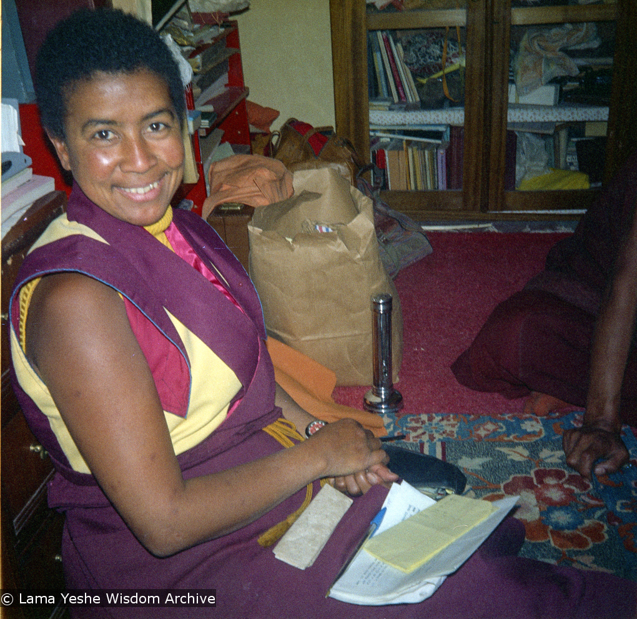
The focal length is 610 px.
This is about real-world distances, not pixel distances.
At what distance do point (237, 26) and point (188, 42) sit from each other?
1.15 metres

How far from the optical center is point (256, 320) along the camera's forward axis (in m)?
1.17

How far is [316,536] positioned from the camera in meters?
0.92

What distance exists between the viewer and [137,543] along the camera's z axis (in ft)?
2.94

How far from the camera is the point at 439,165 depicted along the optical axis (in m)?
3.29

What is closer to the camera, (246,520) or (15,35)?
(246,520)

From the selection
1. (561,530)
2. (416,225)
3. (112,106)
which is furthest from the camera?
(416,225)

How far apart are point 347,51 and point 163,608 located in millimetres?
2818

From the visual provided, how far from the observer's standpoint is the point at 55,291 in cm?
75

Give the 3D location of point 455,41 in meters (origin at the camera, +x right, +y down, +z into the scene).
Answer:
(0.69, -1.36, 3.09)

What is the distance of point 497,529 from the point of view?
994mm

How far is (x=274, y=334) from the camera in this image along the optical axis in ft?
6.34

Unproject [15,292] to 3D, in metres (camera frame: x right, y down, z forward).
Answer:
(-0.40, -0.02, 0.80)

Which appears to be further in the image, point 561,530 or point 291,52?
point 291,52

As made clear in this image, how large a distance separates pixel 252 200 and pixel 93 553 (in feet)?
5.47

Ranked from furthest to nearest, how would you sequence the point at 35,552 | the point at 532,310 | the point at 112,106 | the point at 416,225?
the point at 416,225 > the point at 532,310 > the point at 35,552 > the point at 112,106

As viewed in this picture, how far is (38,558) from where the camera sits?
3.51 ft

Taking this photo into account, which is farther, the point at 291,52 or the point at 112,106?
the point at 291,52

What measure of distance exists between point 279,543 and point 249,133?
9.03 ft

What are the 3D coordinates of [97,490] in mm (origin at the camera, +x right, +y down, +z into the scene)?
(-331, 270, 915)

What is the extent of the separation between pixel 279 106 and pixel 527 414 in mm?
2375

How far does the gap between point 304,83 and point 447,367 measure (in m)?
2.02

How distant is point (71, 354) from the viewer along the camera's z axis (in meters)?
0.73
